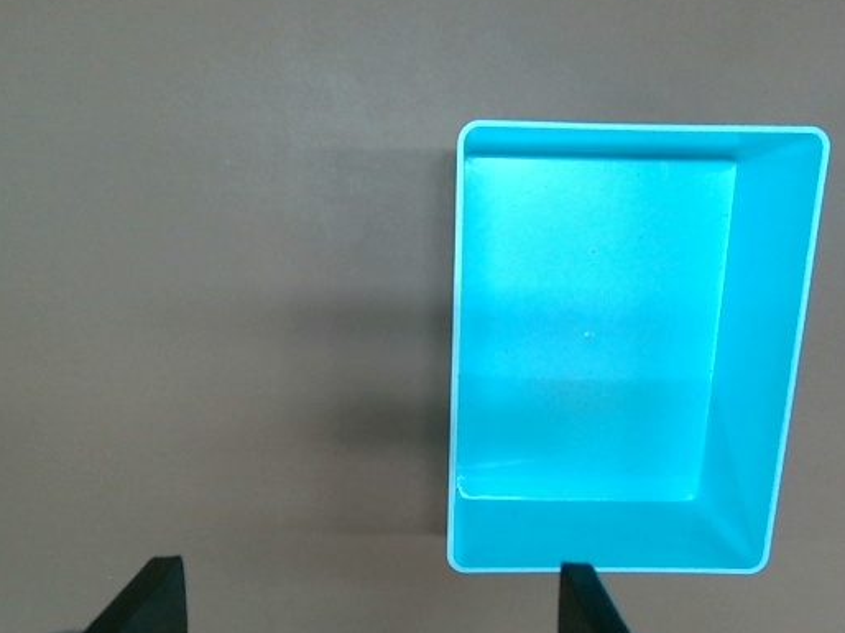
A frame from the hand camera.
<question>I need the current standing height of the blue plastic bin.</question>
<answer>9.6 cm</answer>
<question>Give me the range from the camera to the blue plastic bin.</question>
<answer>53.3 cm</answer>
